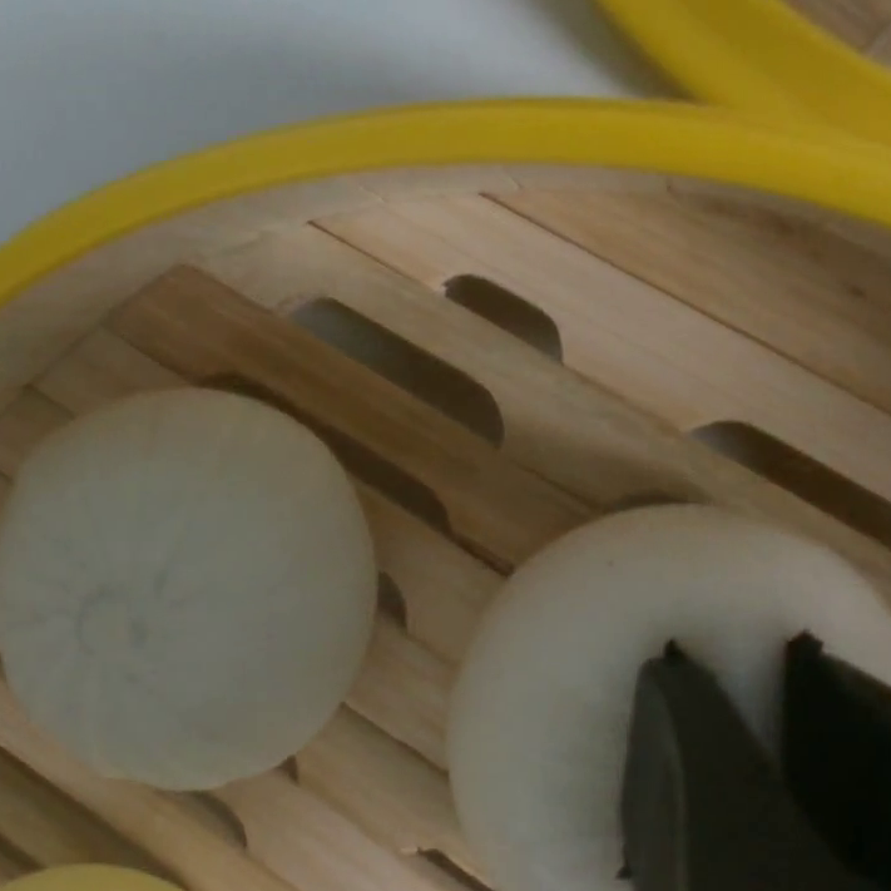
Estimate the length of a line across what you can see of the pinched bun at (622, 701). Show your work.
Physical size ≈ 5.5 cm
Endpoints: (456, 812), (839, 557)
Size in pixels = √((839 − 456)² + (812 − 557)²) = 460 px
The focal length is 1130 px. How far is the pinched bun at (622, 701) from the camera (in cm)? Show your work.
Depth = focal length × physical size / size in pixels = 1130 × 5.5 / 460 = 13.5 cm
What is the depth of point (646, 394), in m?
0.15
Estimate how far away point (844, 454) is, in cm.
14.8
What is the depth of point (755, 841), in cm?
8.4
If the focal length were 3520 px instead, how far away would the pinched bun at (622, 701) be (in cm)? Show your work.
Depth = focal length × physical size / size in pixels = 3520 × 5.5 / 460 = 42.1 cm
